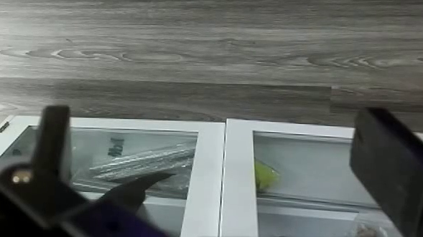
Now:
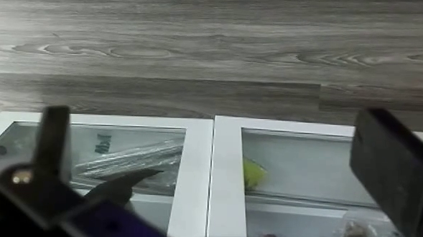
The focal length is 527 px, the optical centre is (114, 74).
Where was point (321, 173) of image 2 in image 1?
[332, 175]
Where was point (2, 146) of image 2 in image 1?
[17, 150]
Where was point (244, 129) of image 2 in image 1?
[256, 132]
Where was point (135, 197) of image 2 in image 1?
[148, 200]
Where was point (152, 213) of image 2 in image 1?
[166, 216]
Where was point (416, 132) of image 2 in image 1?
[421, 133]
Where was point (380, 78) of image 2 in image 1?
[391, 80]
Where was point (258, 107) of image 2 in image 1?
[270, 109]
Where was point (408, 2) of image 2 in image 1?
[418, 5]
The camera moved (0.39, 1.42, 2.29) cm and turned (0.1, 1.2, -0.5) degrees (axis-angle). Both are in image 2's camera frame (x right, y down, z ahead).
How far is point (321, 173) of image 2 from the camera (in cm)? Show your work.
Same point in image 1: (332, 175)
Lens distortion: small
Without the rotation = (332, 175) rotated by (-0.1, -1.2, 0.5) degrees = (318, 177)
Shift in y = 177 - 173 = 4 px, too small to triangulate
Depth ≈ 131.8 cm
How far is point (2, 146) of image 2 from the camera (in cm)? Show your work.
Same point in image 1: (17, 150)
Lens distortion: small
Without the rotation = (17, 150) rotated by (-0.1, -1.2, 0.5) degrees = (5, 150)
Shift in y = 150 - 146 = 4 px, too small to triangulate
Depth ≈ 135.9 cm
